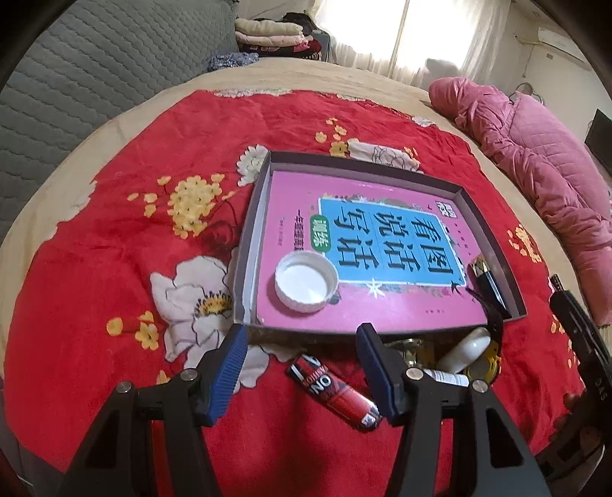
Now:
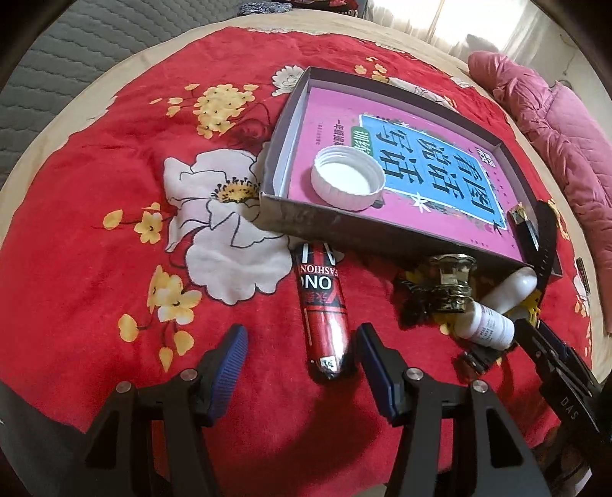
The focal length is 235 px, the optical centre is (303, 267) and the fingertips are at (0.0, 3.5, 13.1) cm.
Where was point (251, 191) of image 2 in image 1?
[226, 303]
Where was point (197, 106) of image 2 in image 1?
[171, 205]
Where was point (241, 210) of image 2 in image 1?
[220, 322]
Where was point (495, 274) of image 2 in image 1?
[452, 336]
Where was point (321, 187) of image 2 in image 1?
[283, 298]
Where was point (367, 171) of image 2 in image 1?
[324, 271]
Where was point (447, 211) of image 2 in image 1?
[401, 289]
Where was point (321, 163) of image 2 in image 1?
[282, 271]
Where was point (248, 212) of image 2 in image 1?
[226, 322]
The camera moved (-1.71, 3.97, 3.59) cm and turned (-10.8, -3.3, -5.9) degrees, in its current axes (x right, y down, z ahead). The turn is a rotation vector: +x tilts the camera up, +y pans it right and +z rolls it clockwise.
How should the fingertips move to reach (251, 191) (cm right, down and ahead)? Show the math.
Match in image 1: (226, 303)
Lens distortion: too large to triangulate
Depth by eye ≈ 15.1 cm
Right of the camera ≈ -3.5 cm
Down from the camera ≈ -5.1 cm
Offset = (right, down, depth) − fingertips = (-3.5, -5.1, 15.1) − (0.0, 3.5, 13.1) = (-3.5, -8.6, 2.0) cm
If I closed now, would that point be between the fingertips? no
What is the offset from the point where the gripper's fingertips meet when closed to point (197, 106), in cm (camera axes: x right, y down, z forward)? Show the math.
Match in image 1: (171, 205)
Lens distortion: too large to triangulate
Depth by eye ≈ 18.4 cm
Right of the camera ≈ -11.0 cm
Down from the camera ≈ -16.7 cm
Offset = (right, down, depth) − fingertips = (-11.0, -16.7, 18.4) − (0.0, 3.5, 13.1) = (-11.0, -20.2, 5.3) cm
If I closed now, would that point be between the fingertips? no
